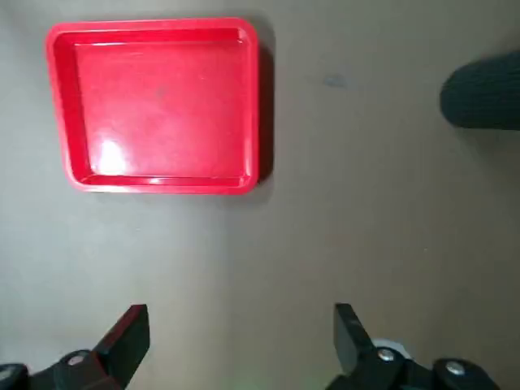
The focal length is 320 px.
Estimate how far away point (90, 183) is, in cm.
53.9
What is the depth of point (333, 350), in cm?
60.5
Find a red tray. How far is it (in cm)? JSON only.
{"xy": [156, 97], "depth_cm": 51.5}
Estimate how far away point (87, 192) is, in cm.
56.9
